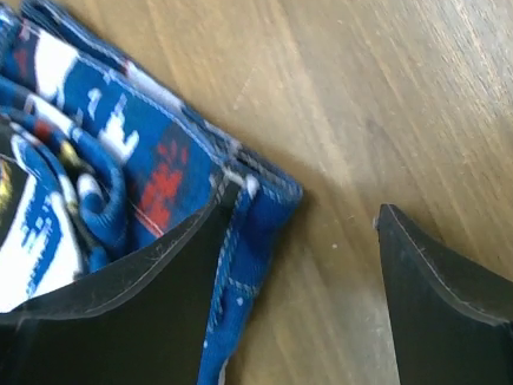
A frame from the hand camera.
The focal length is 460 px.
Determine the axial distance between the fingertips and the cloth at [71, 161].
Looks like 3.6 centimeters.

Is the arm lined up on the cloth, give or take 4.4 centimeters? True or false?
false

